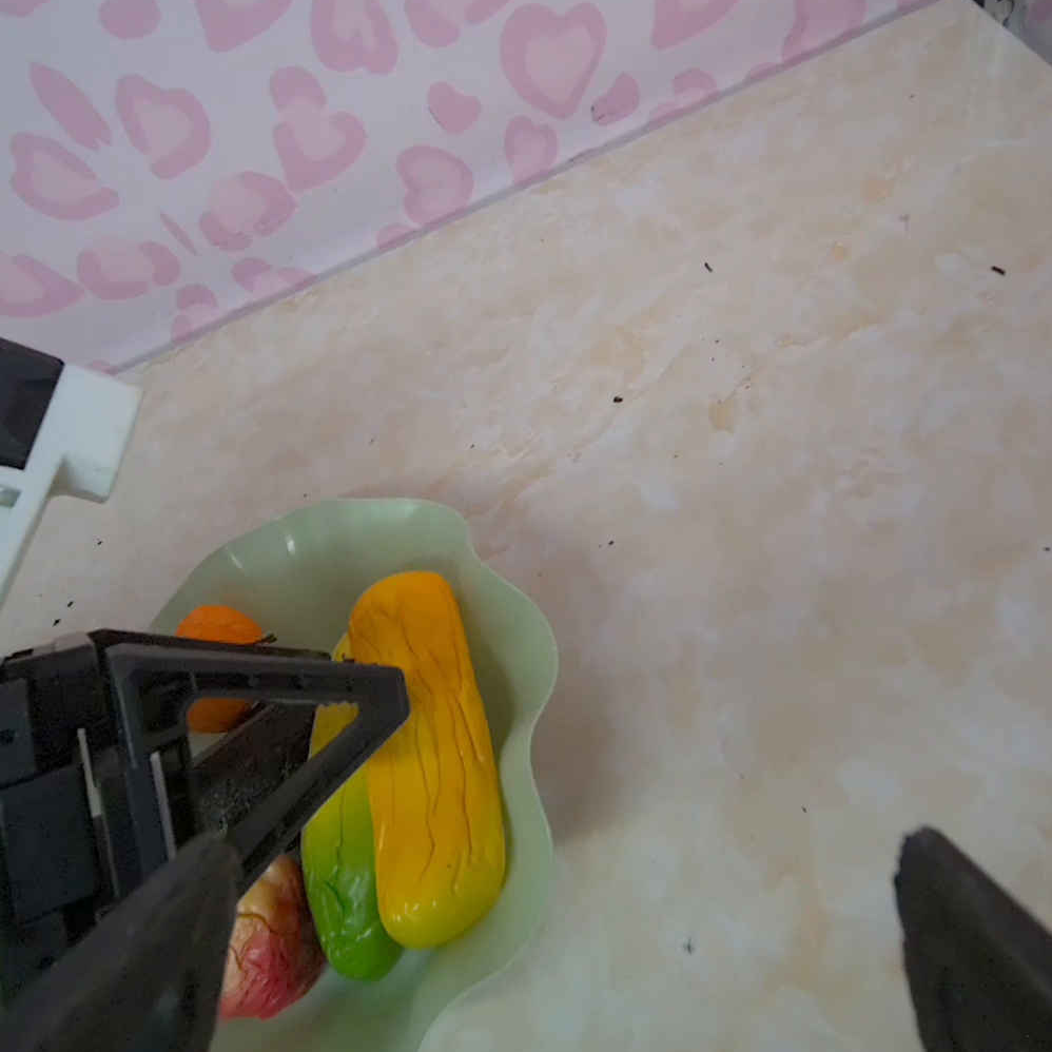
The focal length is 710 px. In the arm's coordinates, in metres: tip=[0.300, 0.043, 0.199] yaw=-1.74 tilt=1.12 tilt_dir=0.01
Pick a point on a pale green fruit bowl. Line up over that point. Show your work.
Pale green fruit bowl: pixel (336, 1049)
Going straight down, the gripper lands at: (748, 956)
Offset right in the picture ≈ -0.138 m
Offset up in the picture ≈ -0.023 m
Picture right, in the arm's axes = (cos(yaw), sin(yaw)) = (cos(-1.74), sin(-1.74)) = (-0.168, -0.986)
Picture up, in the arm's axes = (-sin(yaw), cos(yaw)) = (0.986, -0.168)
Move = offset right * picture right + offset up * picture up = -0.138 * (-0.168, -0.986) + (-0.023) * (0.986, -0.168) = (0.001, 0.140) m
Goal = tip + move = (0.300, 0.043) + (0.001, 0.140) = (0.301, 0.183) m
Distance to move = sqrt(0.001^2 + 0.140^2) = 0.140 m
Lined up before the move (within 0.02 m)? 0.140 >= 0.02, so no
